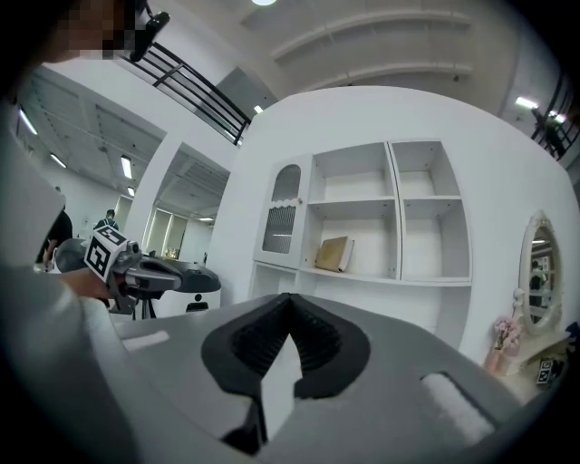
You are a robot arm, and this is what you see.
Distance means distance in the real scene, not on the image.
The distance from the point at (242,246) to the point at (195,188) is 239.8 centimetres.
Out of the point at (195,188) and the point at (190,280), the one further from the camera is the point at (195,188).
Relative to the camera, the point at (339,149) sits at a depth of 64.3 centimetres.
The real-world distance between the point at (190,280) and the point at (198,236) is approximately 562.5 centimetres.
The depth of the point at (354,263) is 67.4 centimetres.
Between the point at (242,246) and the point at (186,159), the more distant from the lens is the point at (186,159).
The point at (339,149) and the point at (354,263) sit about 60.5 centimetres from each other.
